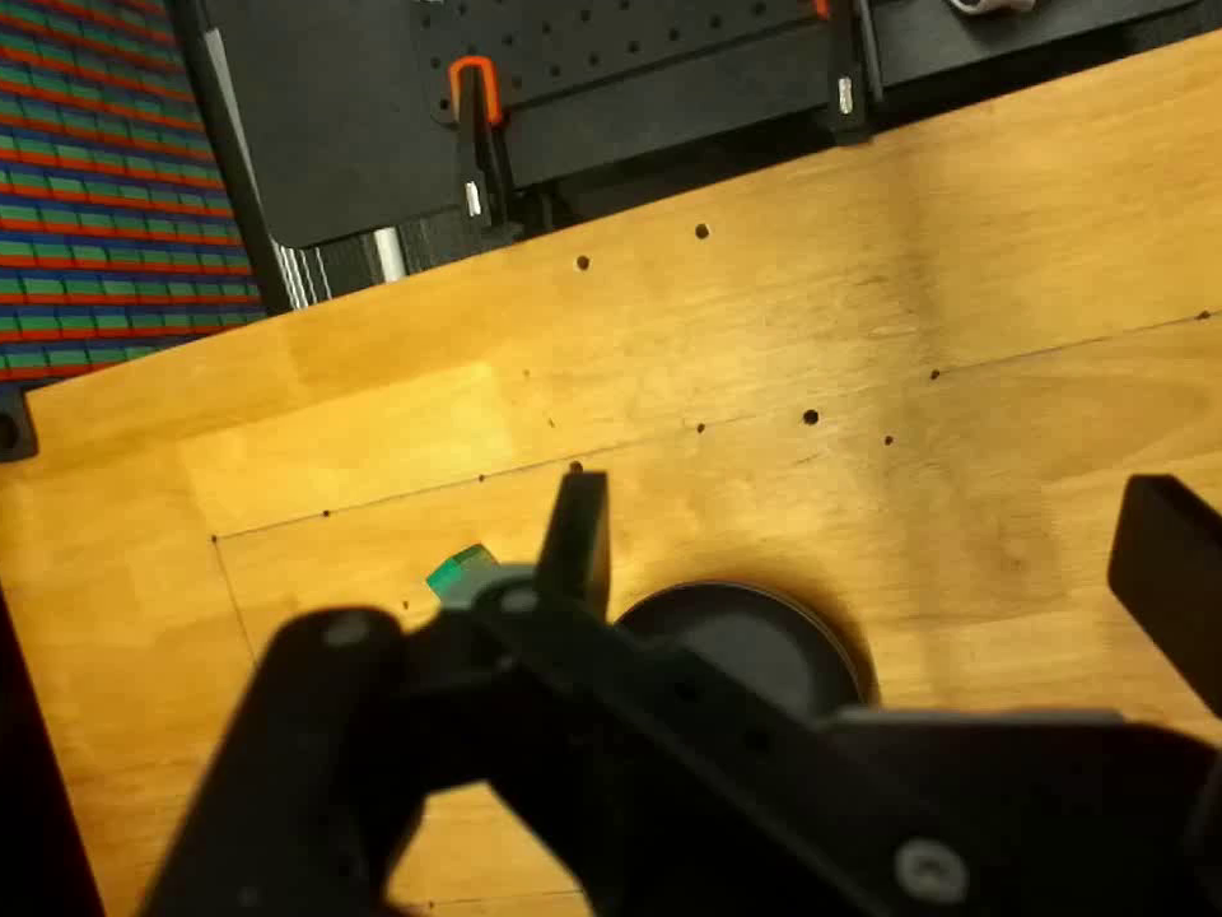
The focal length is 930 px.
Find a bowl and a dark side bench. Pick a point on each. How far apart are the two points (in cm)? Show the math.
Bowl: at (829, 645), depth ≈ 56.3 cm
Dark side bench: at (644, 129), depth ≈ 59.5 cm
Offset in the image plane ≈ 34.2 cm
Depth offset = 59.5 − 56.3 = 3.2 cm
Straight-line distance = √(offset in the image plane² + depth offset²) = √(34.2² + 3.2²) = 34.3 cm
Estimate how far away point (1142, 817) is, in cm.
8.3
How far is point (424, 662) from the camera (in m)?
0.110
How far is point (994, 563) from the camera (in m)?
0.562
